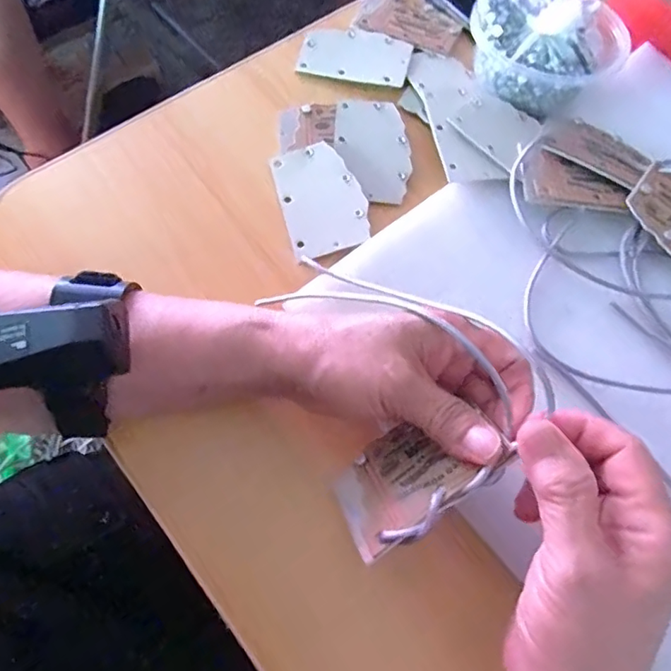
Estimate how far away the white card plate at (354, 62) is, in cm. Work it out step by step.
Endpoints: (301, 46), (408, 67)
Physical size ≈ 8.6 cm
Size in pixels = √((408 - 301)² + (67 - 46)²) = 109 px
Focal length ≈ 530 px
Depth = focal length · physical size / size in pixels = 530 · 8.6 / 109 = 41.8 cm
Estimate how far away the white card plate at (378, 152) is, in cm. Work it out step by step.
Endpoints: (372, 101), (373, 203)
Physical size ≈ 7.2 cm
Size in pixels = √((373 - 372)² + (203 - 101)²) = 102 px
Depth = focal length · physical size / size in pixels = 530 · 7.2 / 102 = 37.4 cm
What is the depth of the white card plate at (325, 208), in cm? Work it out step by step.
Endpoints: (308, 146), (341, 250)
Physical size ≈ 7.5 cm
Size in pixels = √((341 - 308)² + (250 - 146)²) = 109 px
Depth = focal length · physical size / size in pixels = 530 · 7.5 / 109 = 36.5 cm
